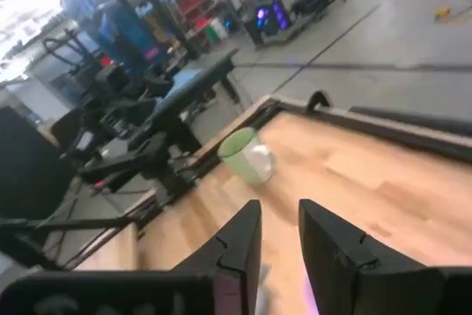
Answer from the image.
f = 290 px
<question>From end to end, how long is the green mug near (244, 153)? (Unit: m)</question>
<answer>It's 0.120 m long.</answer>
<question>Does a 0.2 m opening suffice to grasp the green mug near (244, 153) across its width?</question>
<answer>yes</answer>
<question>distance from camera to the green mug near (244, 153)? (Unit: m)</question>
<answer>Roughly 0.550 m.</answer>
